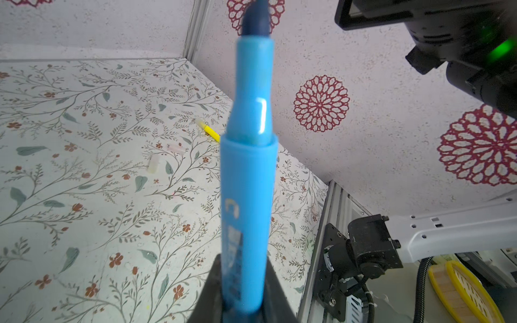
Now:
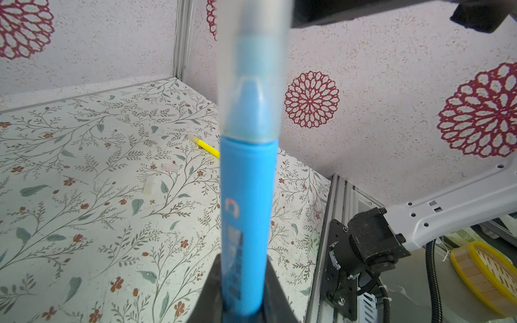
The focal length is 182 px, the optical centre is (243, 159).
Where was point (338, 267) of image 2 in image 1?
[331, 269]
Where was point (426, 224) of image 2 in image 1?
[424, 236]
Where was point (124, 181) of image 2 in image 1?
[128, 156]
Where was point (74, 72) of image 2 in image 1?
[82, 32]
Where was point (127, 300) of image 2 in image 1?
[126, 277]
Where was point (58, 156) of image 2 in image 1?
[59, 119]
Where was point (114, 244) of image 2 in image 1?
[115, 219]
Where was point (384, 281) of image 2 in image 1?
[370, 288]
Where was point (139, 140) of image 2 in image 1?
[146, 116]
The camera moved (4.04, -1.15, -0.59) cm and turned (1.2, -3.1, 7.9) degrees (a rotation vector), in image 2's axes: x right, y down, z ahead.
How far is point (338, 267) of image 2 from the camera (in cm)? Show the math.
Same point in image 1: (331, 269)
Lens distortion: small, but non-square pixels can throw off triangulation
Estimated depth ~ 38.3 cm
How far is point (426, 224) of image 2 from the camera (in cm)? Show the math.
Same point in image 1: (424, 236)
Lens distortion: small
Without the rotation = (424, 236) rotated by (-1.2, 3.1, -7.9) degrees = (456, 217)
Shift in x = 456 - 426 = 30 px
Pixels from centre = 456 - 243 = 213 px
Depth = (focal length * move right - pixels from centre * move ahead) / shift = (182 * 4.04 - 213 * (-0.59)) / 30 = (735.28 - (-125.67)) / 30 = 860.95 / 30 = 28.7 cm
